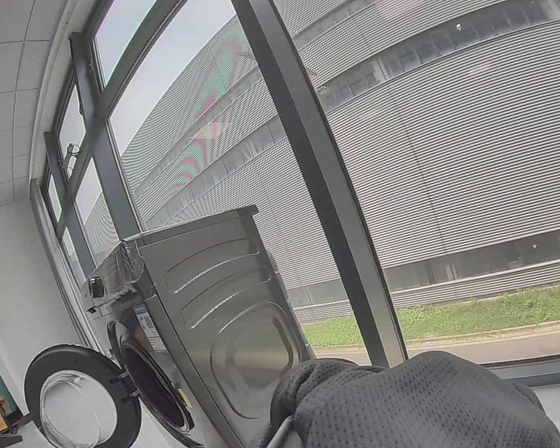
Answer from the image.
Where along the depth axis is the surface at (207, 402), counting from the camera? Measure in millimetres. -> 489 mm
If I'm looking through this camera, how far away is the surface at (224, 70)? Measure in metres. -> 1.096 m
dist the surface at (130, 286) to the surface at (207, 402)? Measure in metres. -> 0.289 m
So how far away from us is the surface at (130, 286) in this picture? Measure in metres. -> 0.488 m
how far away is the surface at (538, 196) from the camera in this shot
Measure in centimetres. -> 54.4 cm
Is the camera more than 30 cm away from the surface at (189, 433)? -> yes
